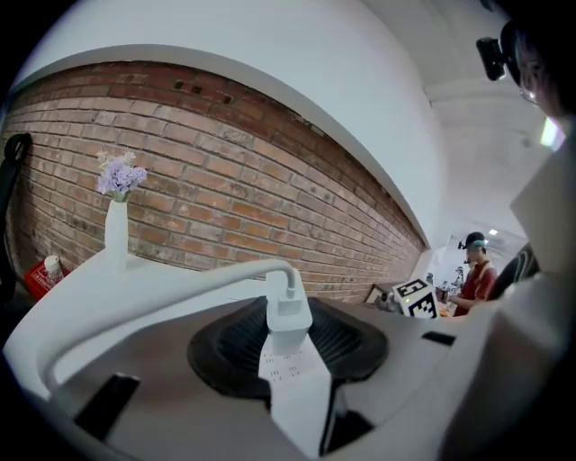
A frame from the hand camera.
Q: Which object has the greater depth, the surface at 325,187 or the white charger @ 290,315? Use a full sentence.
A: Between the surface at 325,187 and the white charger @ 290,315, the object deeper in the scene is the surface at 325,187.
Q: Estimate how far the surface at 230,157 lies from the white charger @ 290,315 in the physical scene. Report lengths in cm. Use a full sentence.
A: Measured in 3D, the distance from the white charger @ 290,315 to the surface at 230,157 is 49.3 centimetres.
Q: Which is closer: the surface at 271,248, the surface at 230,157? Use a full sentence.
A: Between the surface at 230,157 and the surface at 271,248, the nearer to the camera turns out to be the surface at 230,157.
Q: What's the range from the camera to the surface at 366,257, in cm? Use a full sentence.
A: The surface at 366,257 appears at a camera distance of 92.4 centimetres.
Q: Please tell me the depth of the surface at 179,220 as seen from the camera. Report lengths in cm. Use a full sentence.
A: From the look of it, the surface at 179,220 is 39.8 centimetres from the camera.
